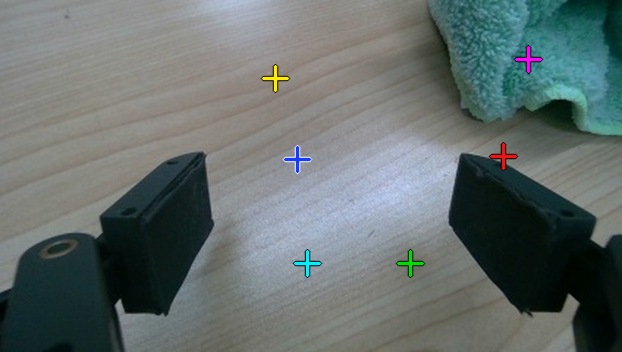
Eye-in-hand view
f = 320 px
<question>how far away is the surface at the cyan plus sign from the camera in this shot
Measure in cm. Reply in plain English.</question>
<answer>I'd say 10.9cm.</answer>
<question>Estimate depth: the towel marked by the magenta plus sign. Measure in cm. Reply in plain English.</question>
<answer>Looks like 12.2cm.</answer>
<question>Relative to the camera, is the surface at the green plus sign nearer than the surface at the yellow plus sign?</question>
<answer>yep</answer>
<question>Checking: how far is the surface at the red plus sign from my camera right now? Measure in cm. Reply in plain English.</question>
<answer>It's 13.2cm away.</answer>
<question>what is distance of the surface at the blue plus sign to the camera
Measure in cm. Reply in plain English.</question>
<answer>Approximately 12.8cm.</answer>
